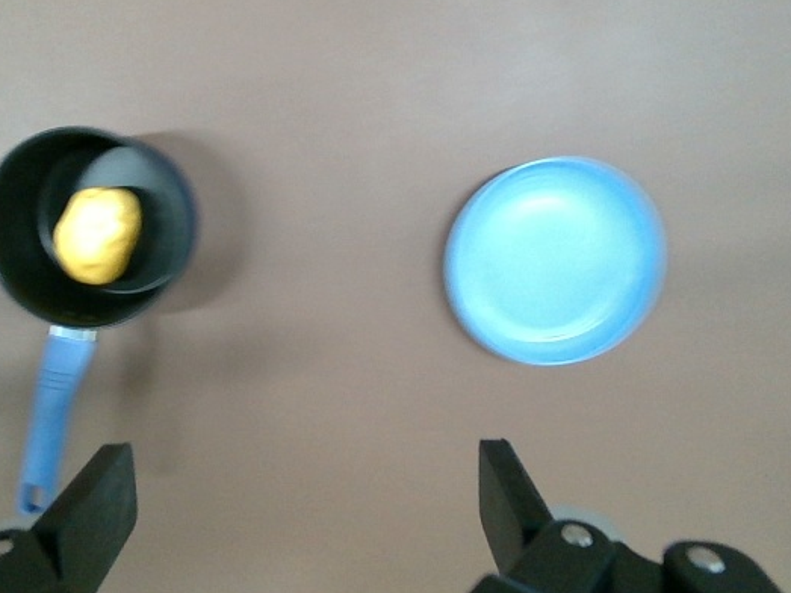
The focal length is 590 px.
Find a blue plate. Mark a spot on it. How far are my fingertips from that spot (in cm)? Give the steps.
Where the fingertips would meet: pixel (306, 450), depth ≈ 16.4 cm
Blue plate: pixel (555, 250), depth ≈ 56.3 cm
Ahead = object depth − fingertip depth = 56.3 − 16.4 = 39.9 cm
Right of the fingertips ≈ 21.3 cm
Down from the fingertips ≈ -4.7 cm
Distance = √(ahead² + right² + down²) = √(39.9² + 21.3² + (-4.7)²) = 45.5 cm
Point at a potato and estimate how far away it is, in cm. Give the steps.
Location: (97, 227)
Edge pixels: (78, 281), (113, 187)
Size in the image = √((113 − 78)² + (281 − 187)²) = 100 px
Actual size ≈ 9.1 cm
Depth = focal length × actual size / size in the image = 590 × 9.1 / 100 = 53.7 cm
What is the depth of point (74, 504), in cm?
11.8
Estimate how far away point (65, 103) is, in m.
0.555
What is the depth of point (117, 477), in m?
0.138
